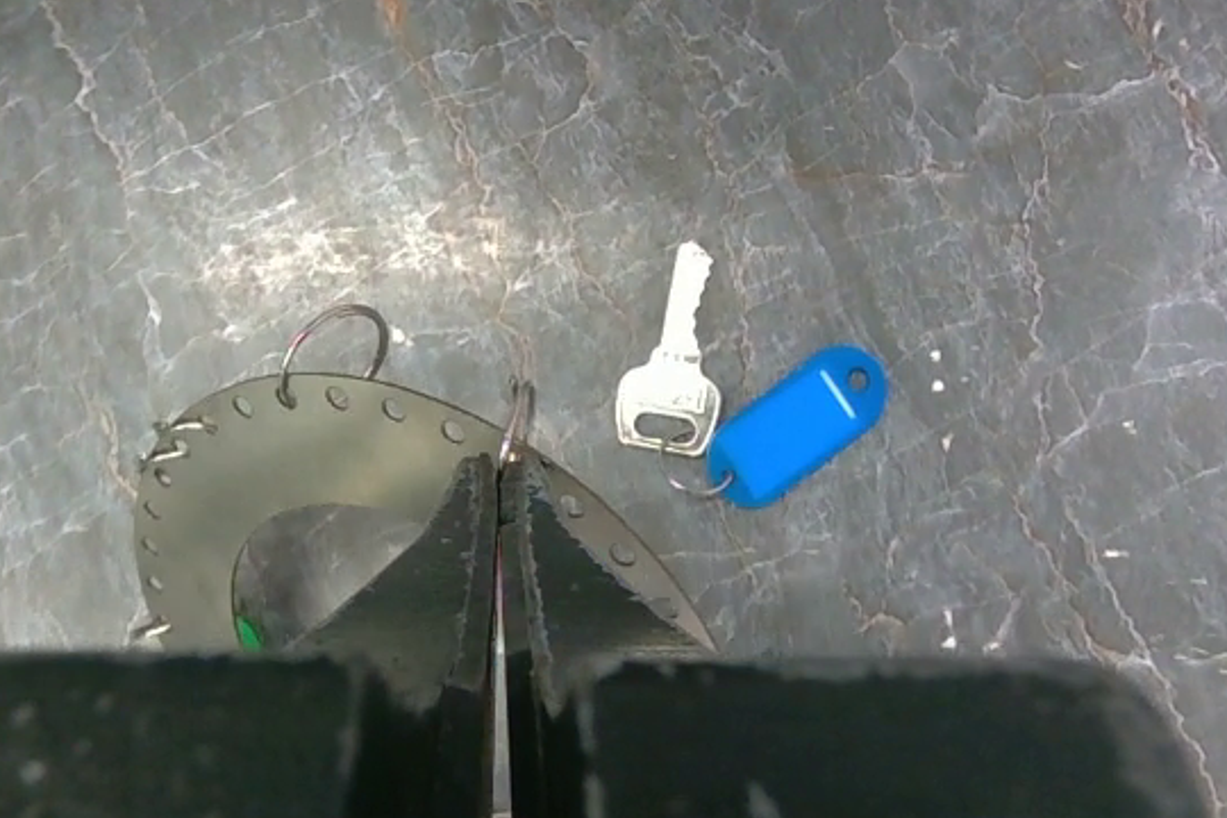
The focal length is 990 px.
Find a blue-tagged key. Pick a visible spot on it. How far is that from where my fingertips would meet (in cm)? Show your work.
Where the fingertips would meet: at (500, 475), depth ≈ 15.0 cm
Blue-tagged key: at (800, 423), depth ≈ 23.0 cm
Forward = object depth - fingertip depth = 23.0 - 15.0 = 8.0 cm
Right of the fingertips ≈ 6.9 cm
Down from the fingertips ≈ -0.3 cm
Straight-line distance = √(forward² + right² + down²) = √(8.0² + 6.9² + (-0.3)²) = 10.6 cm
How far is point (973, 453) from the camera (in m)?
0.23
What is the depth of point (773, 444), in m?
0.23
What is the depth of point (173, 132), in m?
0.26
